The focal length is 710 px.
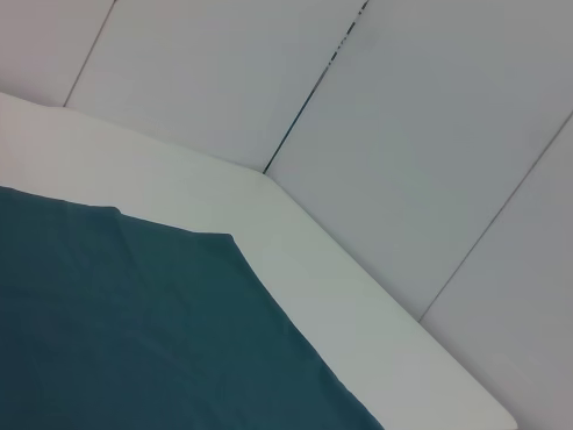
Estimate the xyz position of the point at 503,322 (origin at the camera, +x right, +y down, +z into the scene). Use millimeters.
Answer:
(266, 132, 877)

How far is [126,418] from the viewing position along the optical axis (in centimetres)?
45.1

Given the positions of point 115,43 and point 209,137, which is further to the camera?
point 209,137

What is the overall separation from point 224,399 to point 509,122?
57.1 cm

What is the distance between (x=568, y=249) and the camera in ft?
2.754

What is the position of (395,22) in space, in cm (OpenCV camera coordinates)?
(16.2, -28.6, 106.5)

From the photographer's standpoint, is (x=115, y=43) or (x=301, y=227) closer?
(x=115, y=43)

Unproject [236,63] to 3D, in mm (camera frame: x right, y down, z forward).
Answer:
(-73, -222, 1038)

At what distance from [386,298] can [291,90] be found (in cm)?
37.2

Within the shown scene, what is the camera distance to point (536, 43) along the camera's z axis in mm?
911

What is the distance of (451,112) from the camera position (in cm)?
97.6

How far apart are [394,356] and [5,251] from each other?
1.452 feet

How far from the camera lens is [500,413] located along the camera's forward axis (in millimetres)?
823

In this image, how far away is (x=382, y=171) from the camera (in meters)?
1.036

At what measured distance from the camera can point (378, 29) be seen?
1.085 m

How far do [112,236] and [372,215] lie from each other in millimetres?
471

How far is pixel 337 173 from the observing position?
3.579 feet

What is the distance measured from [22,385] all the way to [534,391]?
2.028ft

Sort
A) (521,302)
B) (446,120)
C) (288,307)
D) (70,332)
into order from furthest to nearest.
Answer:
(446,120), (521,302), (288,307), (70,332)

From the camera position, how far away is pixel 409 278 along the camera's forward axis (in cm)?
97.6

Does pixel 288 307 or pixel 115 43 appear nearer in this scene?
pixel 288 307

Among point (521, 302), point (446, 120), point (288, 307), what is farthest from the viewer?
point (446, 120)

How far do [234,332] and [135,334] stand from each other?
0.113 meters
